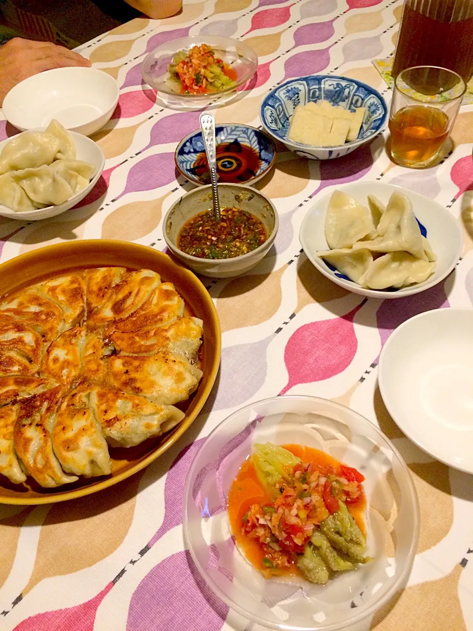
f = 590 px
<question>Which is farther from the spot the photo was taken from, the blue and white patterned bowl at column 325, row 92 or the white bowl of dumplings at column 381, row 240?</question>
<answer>The blue and white patterned bowl</answer>
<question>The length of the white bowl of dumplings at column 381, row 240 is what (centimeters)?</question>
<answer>14.8 cm</answer>
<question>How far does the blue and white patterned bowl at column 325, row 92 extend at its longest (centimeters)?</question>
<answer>14.6 cm</answer>
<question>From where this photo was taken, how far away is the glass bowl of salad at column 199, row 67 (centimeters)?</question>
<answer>75.7 cm</answer>
